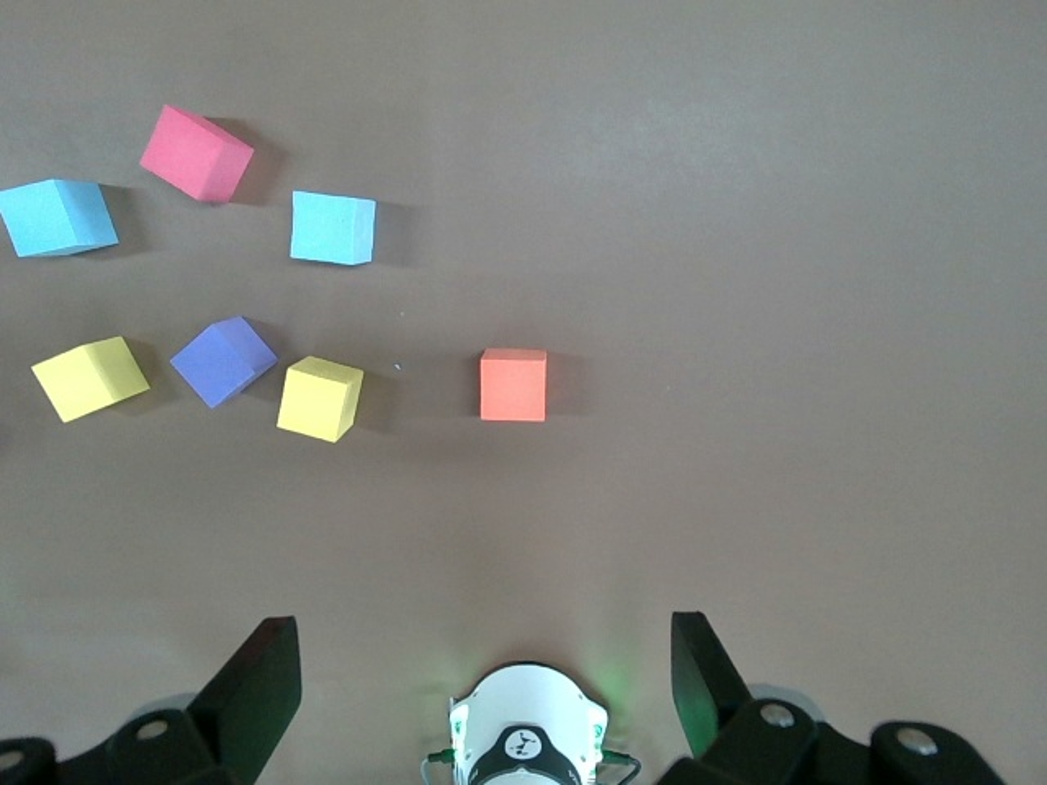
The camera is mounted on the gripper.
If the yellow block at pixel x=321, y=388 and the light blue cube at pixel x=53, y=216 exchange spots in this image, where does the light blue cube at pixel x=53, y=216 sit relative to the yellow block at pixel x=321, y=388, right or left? right
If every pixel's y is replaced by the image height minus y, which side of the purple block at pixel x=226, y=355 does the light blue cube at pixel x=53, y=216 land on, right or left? left
